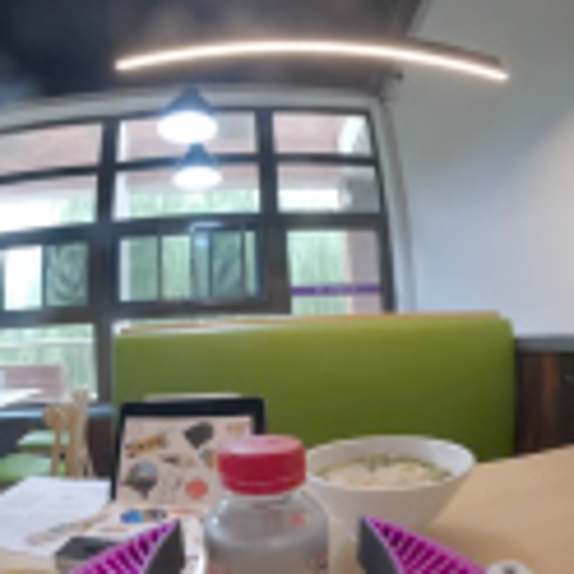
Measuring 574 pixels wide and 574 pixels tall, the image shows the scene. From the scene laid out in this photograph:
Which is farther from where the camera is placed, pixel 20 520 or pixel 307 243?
pixel 307 243

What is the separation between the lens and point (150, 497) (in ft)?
1.995

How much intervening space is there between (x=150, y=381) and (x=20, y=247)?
2354 millimetres

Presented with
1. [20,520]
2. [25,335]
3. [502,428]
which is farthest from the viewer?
[25,335]

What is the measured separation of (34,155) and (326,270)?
2.627m

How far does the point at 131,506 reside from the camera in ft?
1.865

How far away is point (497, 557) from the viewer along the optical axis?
0.303 meters

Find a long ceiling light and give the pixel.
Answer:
(307, 48)

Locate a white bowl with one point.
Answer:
[391, 460]

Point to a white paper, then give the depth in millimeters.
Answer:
[30, 516], 493 millimeters

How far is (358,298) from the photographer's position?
3.080m

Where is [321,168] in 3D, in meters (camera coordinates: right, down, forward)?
(0.281, -0.970, 3.189)

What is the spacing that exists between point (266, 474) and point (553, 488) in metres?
0.553

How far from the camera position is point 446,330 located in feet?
4.245

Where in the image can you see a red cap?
(266, 460)

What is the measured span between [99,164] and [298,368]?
8.478 feet

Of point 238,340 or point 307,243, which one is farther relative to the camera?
point 307,243

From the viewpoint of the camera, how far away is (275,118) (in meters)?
3.194

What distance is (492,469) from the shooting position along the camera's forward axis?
0.576 metres

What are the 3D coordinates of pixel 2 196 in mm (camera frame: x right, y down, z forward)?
(-2346, -901, 2725)

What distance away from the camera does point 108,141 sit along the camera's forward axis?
2950 millimetres
